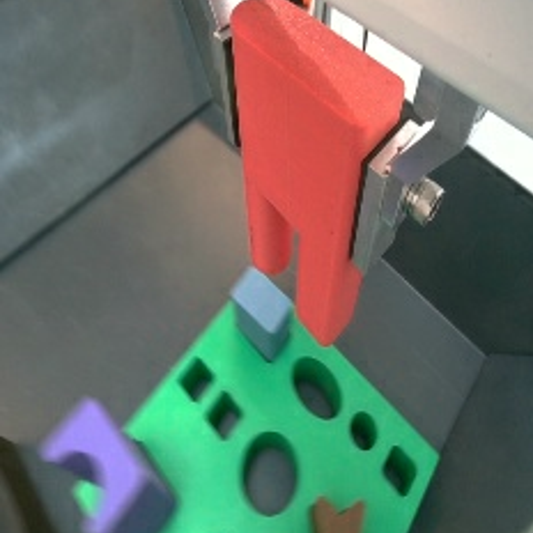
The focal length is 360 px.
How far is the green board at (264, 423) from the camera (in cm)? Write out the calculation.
True size ≈ 26.0 cm
Edges: (129, 423), (407, 423)
Size in the image = 407 − 129 = 278 px
Depth = focal length × true size / size in the image = 360 × 26.0 / 278 = 33.7 cm
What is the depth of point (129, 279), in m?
0.449
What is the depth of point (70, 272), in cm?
45.0
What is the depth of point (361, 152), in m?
0.108
